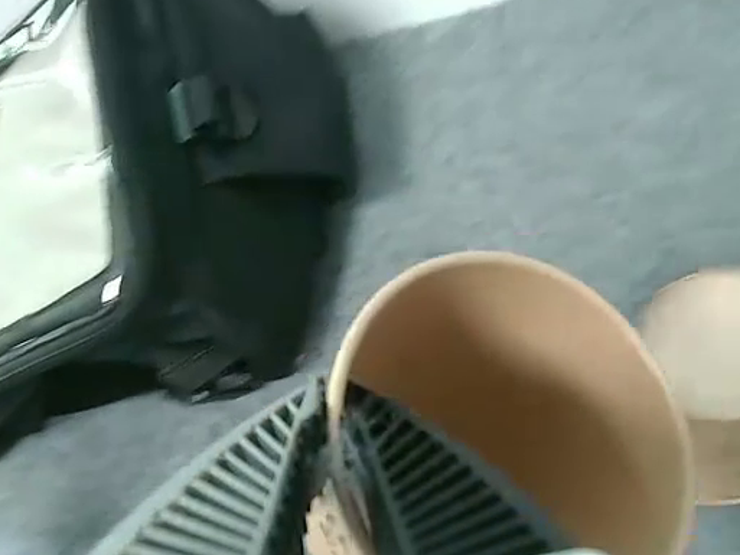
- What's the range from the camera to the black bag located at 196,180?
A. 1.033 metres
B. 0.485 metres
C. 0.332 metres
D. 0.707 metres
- C
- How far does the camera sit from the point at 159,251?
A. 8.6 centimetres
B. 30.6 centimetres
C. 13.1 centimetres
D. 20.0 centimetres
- B
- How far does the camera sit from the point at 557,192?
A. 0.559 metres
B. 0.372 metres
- B
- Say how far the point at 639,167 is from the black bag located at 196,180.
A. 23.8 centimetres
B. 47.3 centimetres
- A
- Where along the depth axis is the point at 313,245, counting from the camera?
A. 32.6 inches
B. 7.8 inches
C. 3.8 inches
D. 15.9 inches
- D
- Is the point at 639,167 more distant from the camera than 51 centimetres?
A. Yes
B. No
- B
